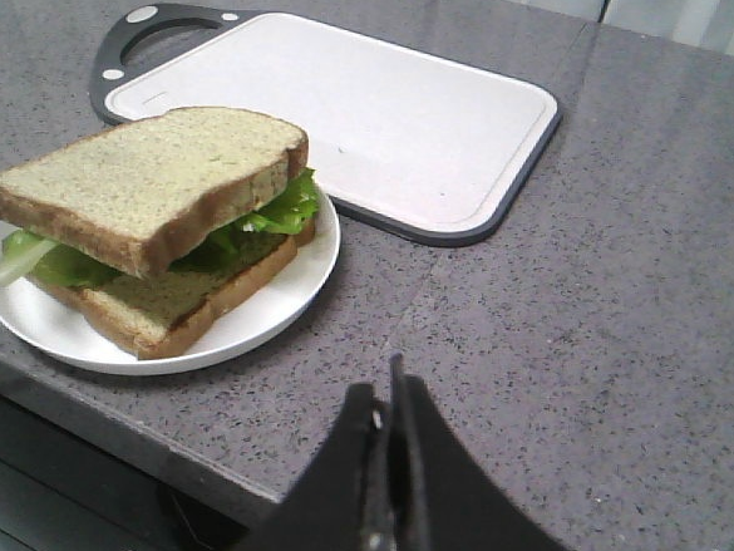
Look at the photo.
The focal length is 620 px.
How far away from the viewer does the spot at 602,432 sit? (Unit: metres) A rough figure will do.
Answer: 0.29 metres.
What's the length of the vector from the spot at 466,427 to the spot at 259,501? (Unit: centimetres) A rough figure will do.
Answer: 10 centimetres.
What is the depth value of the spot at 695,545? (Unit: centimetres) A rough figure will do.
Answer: 26 centimetres.
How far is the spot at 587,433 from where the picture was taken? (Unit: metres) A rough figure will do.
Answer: 0.29 metres.
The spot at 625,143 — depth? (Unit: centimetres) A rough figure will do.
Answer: 49 centimetres.
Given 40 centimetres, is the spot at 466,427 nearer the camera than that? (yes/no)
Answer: Yes.
